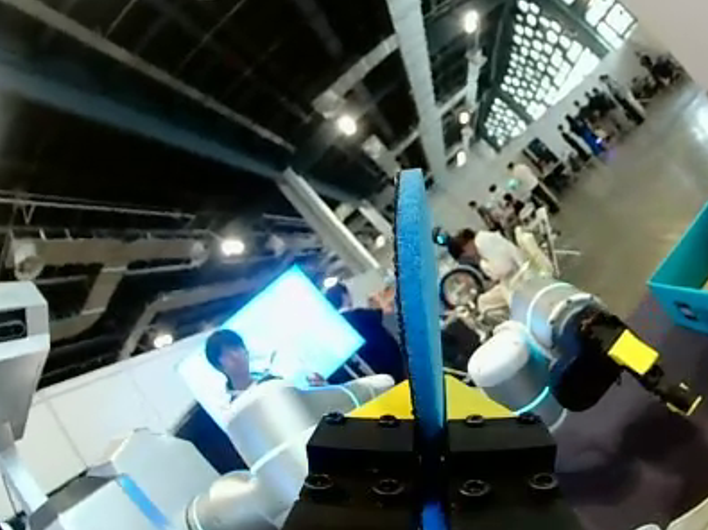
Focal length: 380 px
### Quick one: depth of the spot at <228, 203>, in m? Round it. Leave out the unit.
6.6

### Quick one: depth of the spot at <253, 162>, in m? Round it. Leave out the unit.
5.8

### Quick one: depth of the spot at <248, 72>, in m? Round it. Leave out the unit.
4.7

### Quick one: depth of the spot at <461, 219>, in m? Round it. Leave out the unit.
6.8

### Quick one: depth of the spot at <603, 414>, in m? Round it. Leave out the unit.
0.7

### Quick one: depth of the spot at <366, 97>, in m? Round it. Leave out the unit.
6.7

### Give the depth of the spot at <375, 156> relative to the camera. Report lengths in m. Round it. Leave out the unit.
7.5

